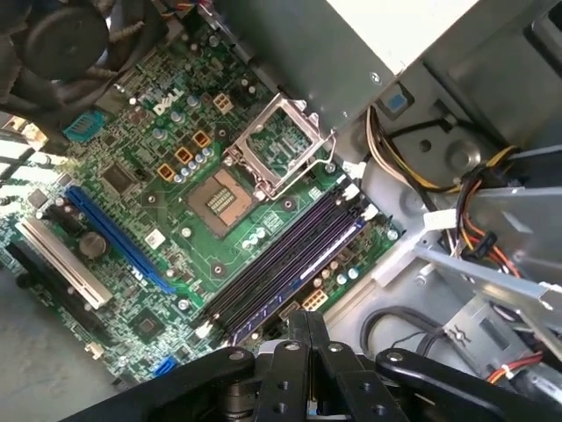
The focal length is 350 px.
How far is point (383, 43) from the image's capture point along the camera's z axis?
127 millimetres

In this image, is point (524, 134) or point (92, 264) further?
point (92, 264)

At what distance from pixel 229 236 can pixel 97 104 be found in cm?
13.6

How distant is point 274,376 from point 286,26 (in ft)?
0.53

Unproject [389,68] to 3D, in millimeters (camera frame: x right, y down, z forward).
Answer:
(40, -55, 128)

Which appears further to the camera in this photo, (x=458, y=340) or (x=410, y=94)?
(x=410, y=94)

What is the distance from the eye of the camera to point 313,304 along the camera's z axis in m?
0.27

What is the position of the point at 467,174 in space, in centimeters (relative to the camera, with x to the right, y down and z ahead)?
(12.8, -2.8, 23.7)

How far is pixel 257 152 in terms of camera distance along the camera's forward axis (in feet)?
0.89

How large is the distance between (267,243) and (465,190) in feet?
0.48

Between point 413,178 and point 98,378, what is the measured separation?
0.946 feet

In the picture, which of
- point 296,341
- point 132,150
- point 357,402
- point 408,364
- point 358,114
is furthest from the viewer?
point 132,150

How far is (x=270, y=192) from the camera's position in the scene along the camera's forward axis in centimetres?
26.6

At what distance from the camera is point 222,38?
267mm

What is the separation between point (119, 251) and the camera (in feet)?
0.89

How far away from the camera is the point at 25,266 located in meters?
0.26

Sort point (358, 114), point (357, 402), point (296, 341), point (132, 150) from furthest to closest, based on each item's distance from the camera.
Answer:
point (132, 150) > point (358, 114) > point (296, 341) > point (357, 402)

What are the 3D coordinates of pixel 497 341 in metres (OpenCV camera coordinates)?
(0.148, 0.087, 0.236)

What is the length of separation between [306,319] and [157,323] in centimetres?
16.7

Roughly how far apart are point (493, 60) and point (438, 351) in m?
0.23

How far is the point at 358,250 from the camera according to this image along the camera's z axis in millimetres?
275

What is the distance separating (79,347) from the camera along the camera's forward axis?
27.2 cm
